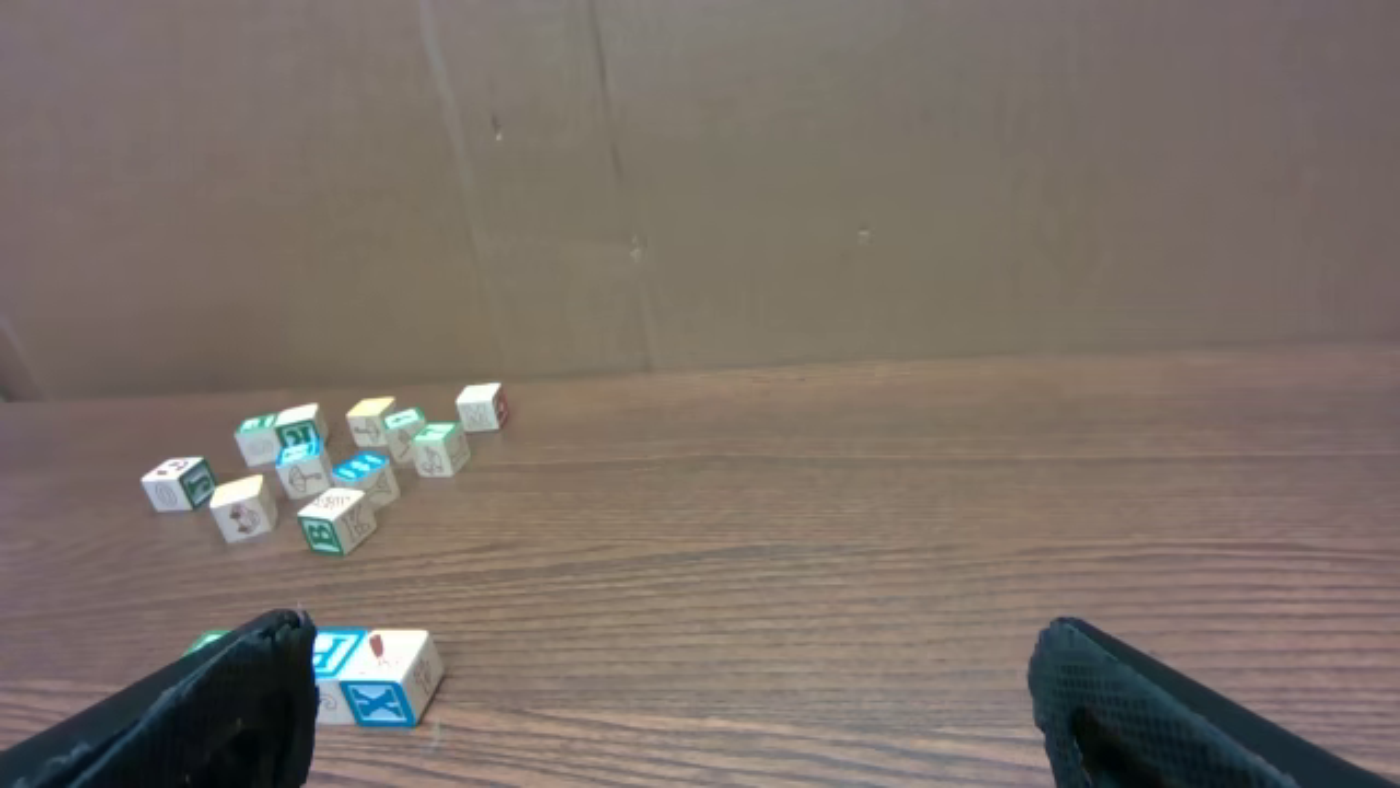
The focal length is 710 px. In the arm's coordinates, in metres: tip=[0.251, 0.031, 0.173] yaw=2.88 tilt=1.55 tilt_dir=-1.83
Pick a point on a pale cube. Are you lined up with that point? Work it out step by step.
Pale cube: pixel (390, 677)
Spot straight below the gripper: below the image
Error right in the image ≈ -0.155 m
Error up in the image ≈ 0.153 m
Image right, in the arm's axes = (cos(yaw), sin(yaw)) = (cos(2.88), sin(2.88)) = (-0.966, 0.259)
Image up, in the arm's axes = (-sin(yaw), cos(yaw)) = (-0.259, -0.966)
Move = error right × image right + error up × image up = -0.155 × (-0.966, 0.259) + 0.153 × (-0.259, -0.966) = (0.110, -0.188) m
New position = tip + move = (0.251, 0.031) + (0.110, -0.188) = (0.361, -0.157) m
Distance to move = √(0.110² + (-0.188)²) = 0.218 m
Lined up (within 0.02 m)? 0.218 ≥ 0.02, so no
